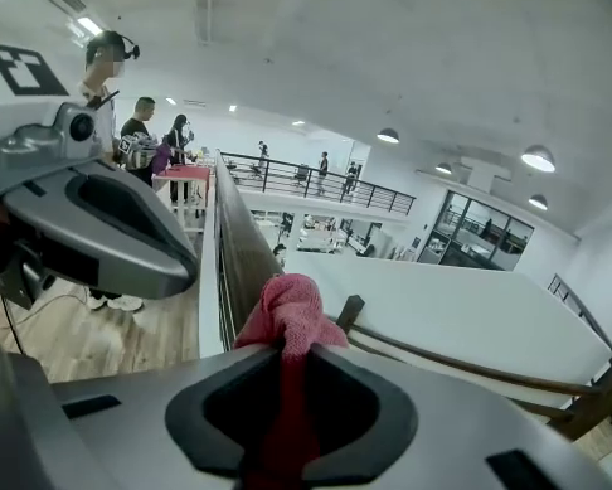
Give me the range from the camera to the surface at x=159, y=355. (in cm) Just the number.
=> 92.0
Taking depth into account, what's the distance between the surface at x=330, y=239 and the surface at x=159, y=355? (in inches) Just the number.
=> 274.6
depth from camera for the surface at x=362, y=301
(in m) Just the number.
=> 2.155
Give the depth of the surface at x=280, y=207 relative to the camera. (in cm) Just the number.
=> 546.4
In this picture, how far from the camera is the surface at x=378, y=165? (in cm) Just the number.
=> 645.3
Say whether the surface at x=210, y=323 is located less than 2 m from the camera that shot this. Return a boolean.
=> true
